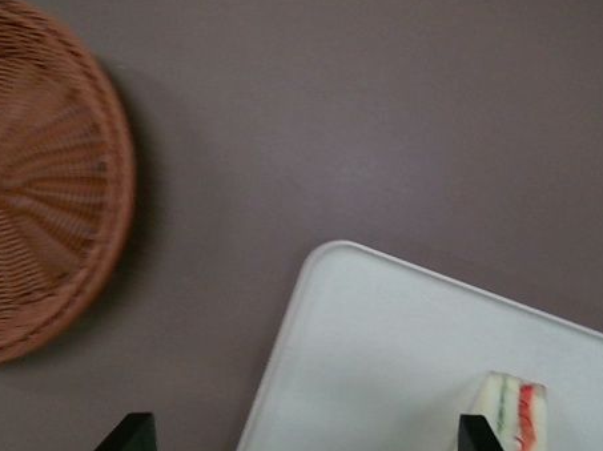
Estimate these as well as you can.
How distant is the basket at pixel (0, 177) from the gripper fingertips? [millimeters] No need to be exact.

410 mm.

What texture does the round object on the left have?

It has a woven, wicker-like texture with strands spreading out from the middle.

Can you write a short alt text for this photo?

A robot gripper's view of a brown woven basket and a white tray holding a small striped item on a grey-brown surface.

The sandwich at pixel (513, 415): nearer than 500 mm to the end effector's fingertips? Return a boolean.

True

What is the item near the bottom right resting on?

A white tray

